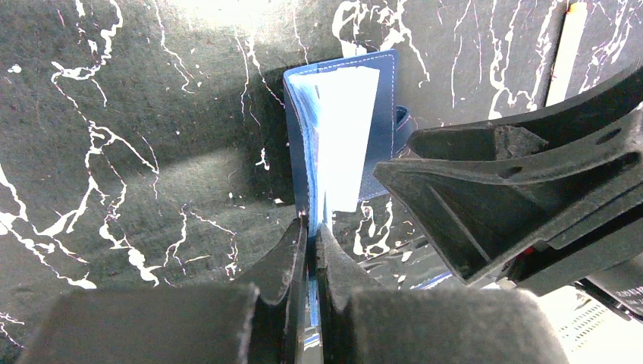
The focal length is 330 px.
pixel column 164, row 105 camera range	6.8 in.
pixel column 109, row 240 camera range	7.6 in.
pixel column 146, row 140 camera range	6.9 in.
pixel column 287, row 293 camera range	2.7 in.
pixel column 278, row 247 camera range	4.2 in.
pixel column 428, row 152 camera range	8.4 in.
